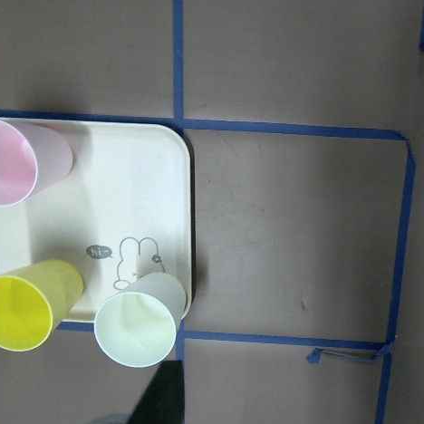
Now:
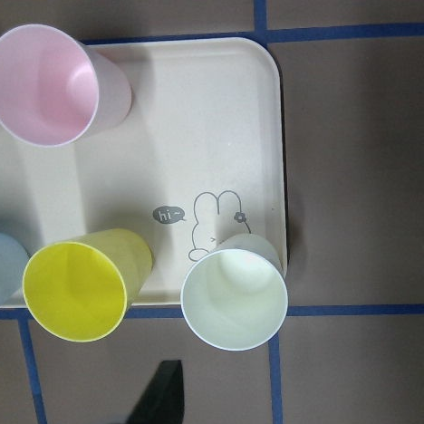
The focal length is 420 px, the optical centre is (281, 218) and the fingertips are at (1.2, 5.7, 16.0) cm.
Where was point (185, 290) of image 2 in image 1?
[98, 319]
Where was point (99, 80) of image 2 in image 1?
[38, 161]
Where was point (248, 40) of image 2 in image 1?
[166, 127]
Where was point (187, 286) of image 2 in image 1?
[101, 316]
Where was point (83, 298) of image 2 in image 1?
[22, 315]
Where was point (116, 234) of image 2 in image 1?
[52, 266]
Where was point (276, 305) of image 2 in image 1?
[172, 335]
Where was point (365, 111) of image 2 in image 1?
[259, 187]
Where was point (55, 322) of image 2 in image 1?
out of view
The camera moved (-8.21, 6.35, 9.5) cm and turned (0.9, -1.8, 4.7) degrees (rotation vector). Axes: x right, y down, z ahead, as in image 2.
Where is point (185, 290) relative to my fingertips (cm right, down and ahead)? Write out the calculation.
In image 1: (98, 319)
Lens distortion: small
Without the rotation = (98, 319) rotated by (-0.9, 1.8, -4.7) degrees = (122, 339)
Disparity in x = 122 - 185 = -63 px
Pixels from centre = 122 - 281 = -159 px
Depth = (focal length * move right - pixels from centre * move ahead) / disparity = (420 * (-8.21) - (-159) * 9.5) / (-63) = (-3448.2 - (-1510.5)) / (-63) = -1937.7 / (-63) = 30.8 cm
Right of the camera = (x - centre x) * depth / focal length = (185 - 281) * 30.8 / 420 = -7.0 cm
Down from the camera = (y - centre y) * depth / focal length = (290 - 218) * 30.8 / 420 = 5.3 cm
Offset = (right, down, depth) - fingertips = (-7.0, 5.3, 30.8) - (1.2, 5.7, 16.0) = (-8.2, -0.4, 14.8) cm
Between the fingers? no
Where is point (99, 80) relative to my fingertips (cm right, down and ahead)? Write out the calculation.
In image 1: (38, 161)
Lens distortion: small
Without the rotation = (38, 161) rotated by (-0.9, 1.8, -4.7) degrees = (52, 188)
Disparity in y = 188 - 80 = 108 px
Pixels from centre = 188 - 218 = -30 px
Depth = (focal length * move down - pixels from centre * move ahead) / disparity = (420 * 6.35 - (-30) * 9.5) / 108 = (2667 - (-285)) / 108 = 2952 / 108 = 27.3 cm
Right of the camera = (x - centre x) * depth / focal length = (99 - 281) * 27.3 / 420 = -11.8 cm
Down from the camera = (y - centre y) * depth / focal length = (80 - 218) * 27.3 / 420 = -9.0 cm
Offset = (right, down, depth) - fingertips = (-11.8, -9.0, 27.3) - (1.2, 5.7, 16.0) = (-13.0, -14.7, 11.3) cm
Between the fingers? no
